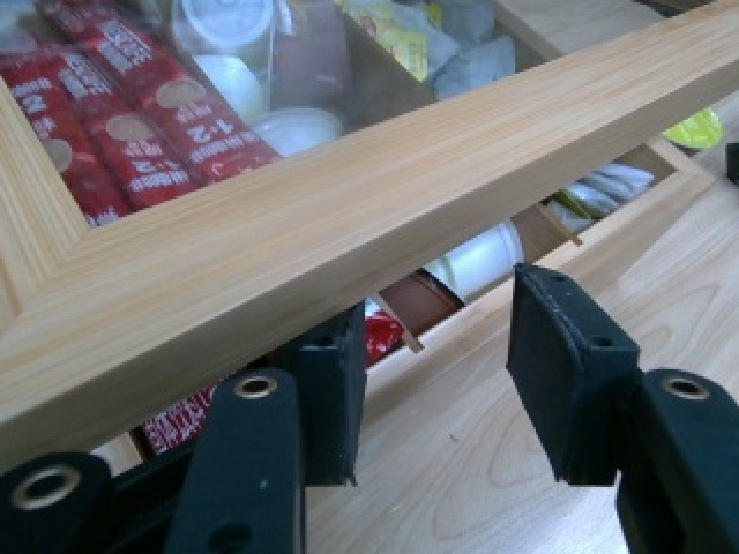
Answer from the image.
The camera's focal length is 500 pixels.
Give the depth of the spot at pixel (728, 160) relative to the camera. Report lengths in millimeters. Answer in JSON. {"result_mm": 311}
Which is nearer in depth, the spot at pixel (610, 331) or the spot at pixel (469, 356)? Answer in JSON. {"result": "spot at pixel (610, 331)"}
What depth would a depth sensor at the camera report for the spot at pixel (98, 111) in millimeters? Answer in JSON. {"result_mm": 165}
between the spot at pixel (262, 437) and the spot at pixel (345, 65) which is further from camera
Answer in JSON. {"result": "spot at pixel (345, 65)"}
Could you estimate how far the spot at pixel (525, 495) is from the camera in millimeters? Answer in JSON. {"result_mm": 188}
